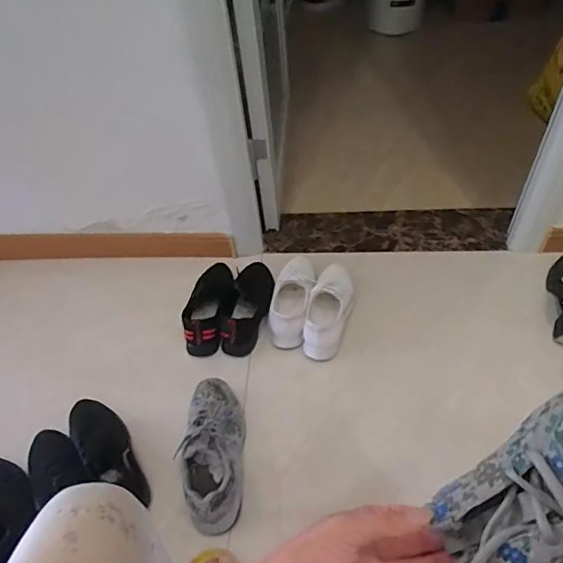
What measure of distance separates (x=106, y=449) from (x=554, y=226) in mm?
1078

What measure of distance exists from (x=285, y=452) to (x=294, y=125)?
123.1cm

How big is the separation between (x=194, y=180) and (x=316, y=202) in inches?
16.00

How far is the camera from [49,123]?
91.7 cm

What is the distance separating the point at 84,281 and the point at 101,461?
22.20 inches

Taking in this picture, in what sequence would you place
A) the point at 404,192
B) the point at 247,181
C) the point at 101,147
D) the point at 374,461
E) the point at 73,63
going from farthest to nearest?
the point at 404,192 → the point at 247,181 → the point at 101,147 → the point at 374,461 → the point at 73,63

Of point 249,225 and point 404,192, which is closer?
point 249,225

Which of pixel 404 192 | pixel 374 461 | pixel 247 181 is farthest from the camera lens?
pixel 404 192

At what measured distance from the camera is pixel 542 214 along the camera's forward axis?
110.3 centimetres

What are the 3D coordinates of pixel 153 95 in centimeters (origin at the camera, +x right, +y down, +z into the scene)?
(-24.1, -35.0, 93.2)

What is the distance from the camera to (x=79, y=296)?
1.255 m

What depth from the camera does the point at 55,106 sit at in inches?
34.70

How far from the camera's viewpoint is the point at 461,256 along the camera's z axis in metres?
1.205

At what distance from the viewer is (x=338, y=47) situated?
2129 millimetres

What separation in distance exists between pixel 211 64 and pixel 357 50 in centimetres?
137.5

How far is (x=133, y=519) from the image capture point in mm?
413

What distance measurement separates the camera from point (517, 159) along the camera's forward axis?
1419 mm

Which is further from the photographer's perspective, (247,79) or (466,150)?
(466,150)

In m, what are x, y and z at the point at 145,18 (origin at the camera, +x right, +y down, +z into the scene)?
(-0.226, -0.438, 0.832)

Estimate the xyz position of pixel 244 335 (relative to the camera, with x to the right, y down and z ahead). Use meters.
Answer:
(-0.080, 0.117, 1.036)

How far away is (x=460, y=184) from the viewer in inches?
54.42

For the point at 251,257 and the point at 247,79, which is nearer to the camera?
the point at 247,79

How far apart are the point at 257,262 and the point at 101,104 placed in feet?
1.620
